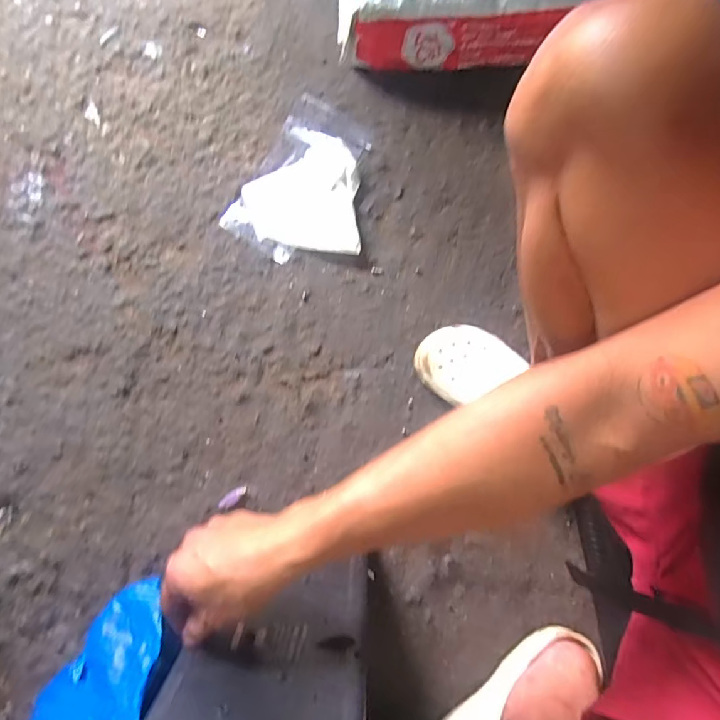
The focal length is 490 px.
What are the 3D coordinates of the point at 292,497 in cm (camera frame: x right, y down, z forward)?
(-8.9, 18.1, 64.4)

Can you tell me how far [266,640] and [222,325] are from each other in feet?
1.377

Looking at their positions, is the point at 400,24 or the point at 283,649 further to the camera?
the point at 400,24

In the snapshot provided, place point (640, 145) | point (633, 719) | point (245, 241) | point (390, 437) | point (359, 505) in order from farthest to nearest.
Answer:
point (245, 241), point (390, 437), point (633, 719), point (359, 505), point (640, 145)

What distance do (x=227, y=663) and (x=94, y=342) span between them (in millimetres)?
488

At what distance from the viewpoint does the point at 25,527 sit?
24.74 inches

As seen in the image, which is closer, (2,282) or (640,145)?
(640,145)

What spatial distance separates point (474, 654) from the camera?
0.595 m

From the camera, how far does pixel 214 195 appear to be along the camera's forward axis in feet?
2.502

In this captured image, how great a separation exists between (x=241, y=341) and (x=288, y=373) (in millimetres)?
82

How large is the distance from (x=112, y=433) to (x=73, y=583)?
19.0cm

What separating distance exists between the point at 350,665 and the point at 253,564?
12.3cm

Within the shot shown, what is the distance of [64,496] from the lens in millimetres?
640

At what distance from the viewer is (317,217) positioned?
2.413 ft

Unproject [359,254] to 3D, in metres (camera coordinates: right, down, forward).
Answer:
(-0.001, -0.157, 0.723)

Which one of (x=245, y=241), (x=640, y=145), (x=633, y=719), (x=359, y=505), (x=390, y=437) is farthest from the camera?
(x=245, y=241)

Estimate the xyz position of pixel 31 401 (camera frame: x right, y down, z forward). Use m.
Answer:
(-0.453, 0.057, 0.672)

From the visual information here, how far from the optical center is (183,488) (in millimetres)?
647

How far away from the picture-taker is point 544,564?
0.636 meters

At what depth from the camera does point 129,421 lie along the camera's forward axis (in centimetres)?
66.6

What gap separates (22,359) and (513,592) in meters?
0.736

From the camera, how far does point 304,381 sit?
685 millimetres
